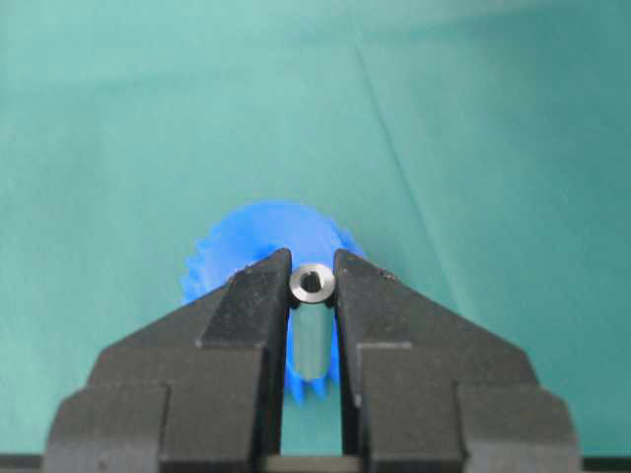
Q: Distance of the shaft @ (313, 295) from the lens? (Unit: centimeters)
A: 13.6 centimeters
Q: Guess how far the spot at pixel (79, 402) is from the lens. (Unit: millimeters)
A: 80 millimeters
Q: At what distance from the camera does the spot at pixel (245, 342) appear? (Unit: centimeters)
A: 9.7 centimeters
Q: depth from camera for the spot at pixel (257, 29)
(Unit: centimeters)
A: 40.1 centimeters
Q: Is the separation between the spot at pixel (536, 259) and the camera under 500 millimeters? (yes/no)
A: Yes
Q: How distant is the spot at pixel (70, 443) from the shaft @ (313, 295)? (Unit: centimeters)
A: 6.7 centimeters
